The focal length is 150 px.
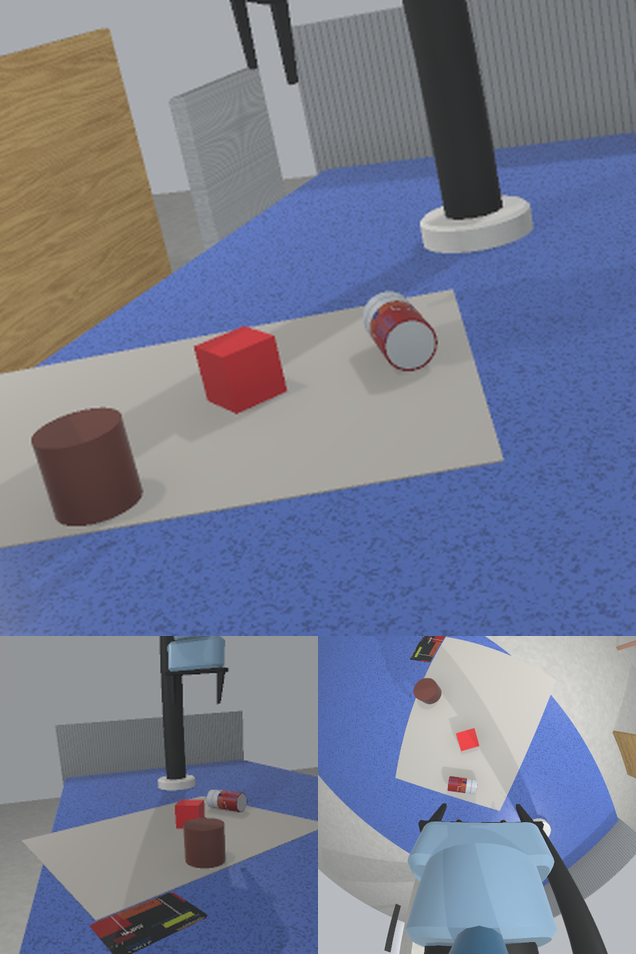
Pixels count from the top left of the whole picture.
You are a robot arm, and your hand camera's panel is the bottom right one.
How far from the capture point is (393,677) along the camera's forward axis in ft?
0.766

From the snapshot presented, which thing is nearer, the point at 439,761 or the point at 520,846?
the point at 520,846

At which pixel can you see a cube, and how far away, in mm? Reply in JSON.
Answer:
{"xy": [467, 739], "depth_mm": 271}

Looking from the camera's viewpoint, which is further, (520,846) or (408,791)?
(408,791)

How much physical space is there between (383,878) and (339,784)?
2.241m

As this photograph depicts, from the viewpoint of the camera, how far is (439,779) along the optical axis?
0.339 m

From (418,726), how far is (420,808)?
201 mm

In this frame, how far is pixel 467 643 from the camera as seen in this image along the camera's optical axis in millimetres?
211

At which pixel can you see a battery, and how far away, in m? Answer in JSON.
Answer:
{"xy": [462, 785], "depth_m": 0.313}

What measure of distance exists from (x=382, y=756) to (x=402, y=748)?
61 millimetres

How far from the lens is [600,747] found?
1111 mm

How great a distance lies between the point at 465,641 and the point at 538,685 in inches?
7.68

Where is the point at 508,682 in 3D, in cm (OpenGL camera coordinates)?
(6.5, 24.0, -25.4)

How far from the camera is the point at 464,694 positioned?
265mm

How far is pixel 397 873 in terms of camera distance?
1.724 meters

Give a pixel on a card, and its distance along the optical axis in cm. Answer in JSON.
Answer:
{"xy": [427, 648], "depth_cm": 20.9}

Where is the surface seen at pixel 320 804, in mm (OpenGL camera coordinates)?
(-2120, -127, -1257)

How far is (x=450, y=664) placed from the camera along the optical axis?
0.233 meters

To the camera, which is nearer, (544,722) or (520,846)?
(520,846)

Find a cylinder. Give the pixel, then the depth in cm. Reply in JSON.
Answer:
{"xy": [427, 691], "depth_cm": 22.2}

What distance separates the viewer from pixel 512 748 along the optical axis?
0.316 m
